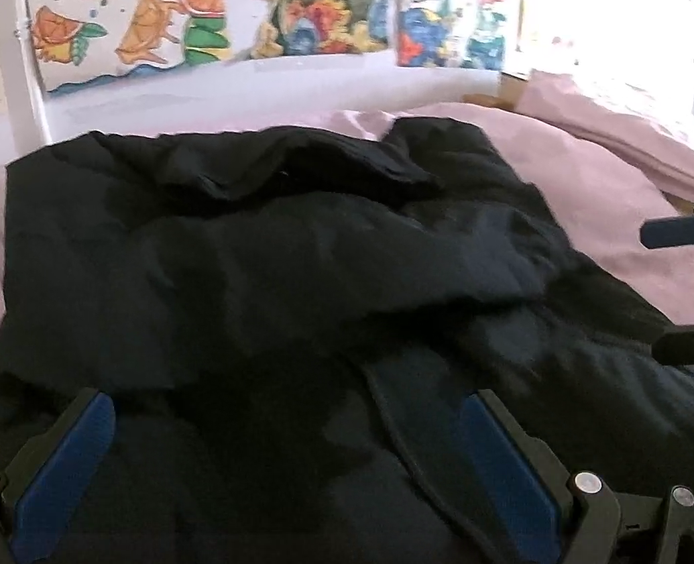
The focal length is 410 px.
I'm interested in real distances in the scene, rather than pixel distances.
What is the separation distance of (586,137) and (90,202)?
63.4cm

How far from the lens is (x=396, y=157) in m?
0.408

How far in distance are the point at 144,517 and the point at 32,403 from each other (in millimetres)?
98

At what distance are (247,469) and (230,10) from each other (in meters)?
0.553

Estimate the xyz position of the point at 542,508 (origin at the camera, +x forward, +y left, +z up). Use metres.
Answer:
(0.072, -0.044, -0.047)

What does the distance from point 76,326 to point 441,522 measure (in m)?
0.228

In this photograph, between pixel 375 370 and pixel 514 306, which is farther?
pixel 514 306

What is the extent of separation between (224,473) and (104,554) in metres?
0.076

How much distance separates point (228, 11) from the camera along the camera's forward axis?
1.519ft

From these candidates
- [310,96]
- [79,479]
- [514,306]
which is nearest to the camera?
[79,479]

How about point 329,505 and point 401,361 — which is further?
point 401,361

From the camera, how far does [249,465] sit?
19.4cm

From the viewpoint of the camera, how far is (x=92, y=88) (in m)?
0.429

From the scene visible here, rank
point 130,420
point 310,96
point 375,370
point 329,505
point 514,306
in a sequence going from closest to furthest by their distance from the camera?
point 329,505
point 130,420
point 375,370
point 514,306
point 310,96

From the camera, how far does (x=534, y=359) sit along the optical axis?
0.803ft

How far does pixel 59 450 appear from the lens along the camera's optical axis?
7.3 centimetres

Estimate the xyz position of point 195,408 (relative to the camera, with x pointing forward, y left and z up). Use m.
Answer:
(0.220, 0.086, -0.074)

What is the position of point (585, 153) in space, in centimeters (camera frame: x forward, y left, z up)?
(45.3, -31.4, 15.9)

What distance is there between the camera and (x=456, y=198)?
1.269 feet

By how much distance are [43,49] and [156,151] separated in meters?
0.272

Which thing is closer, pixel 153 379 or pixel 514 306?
pixel 153 379

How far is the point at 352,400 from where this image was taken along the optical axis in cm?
22.5

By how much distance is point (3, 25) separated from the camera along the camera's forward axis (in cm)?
30.9
